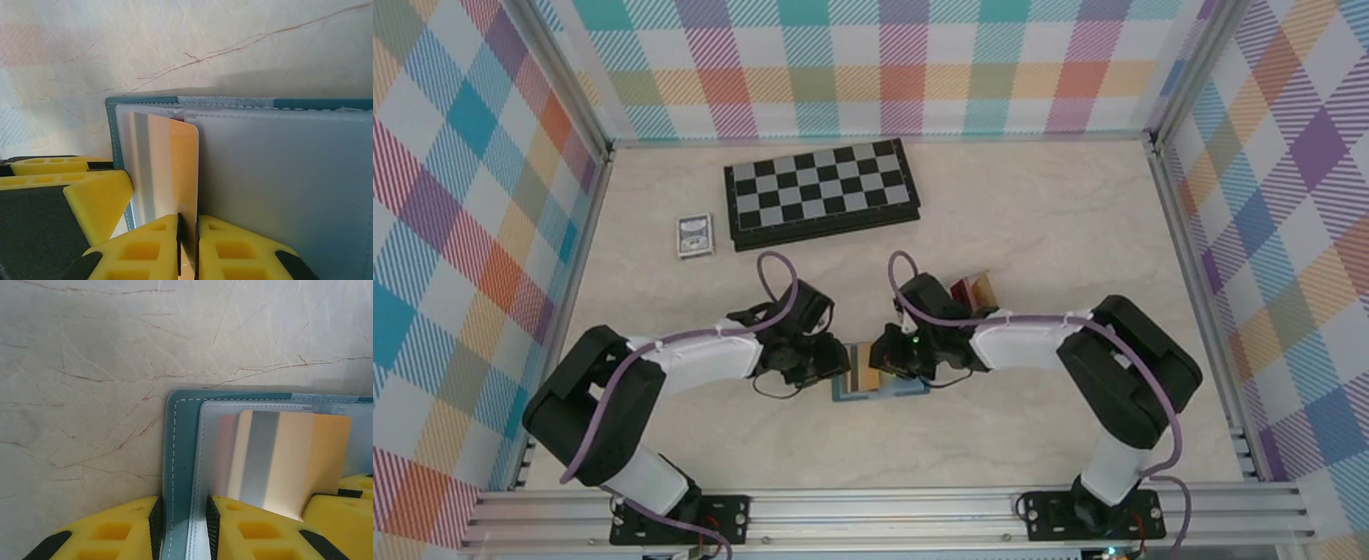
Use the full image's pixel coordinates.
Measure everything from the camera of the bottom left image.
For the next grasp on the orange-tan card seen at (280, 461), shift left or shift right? right
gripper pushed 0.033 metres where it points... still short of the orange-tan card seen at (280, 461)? no
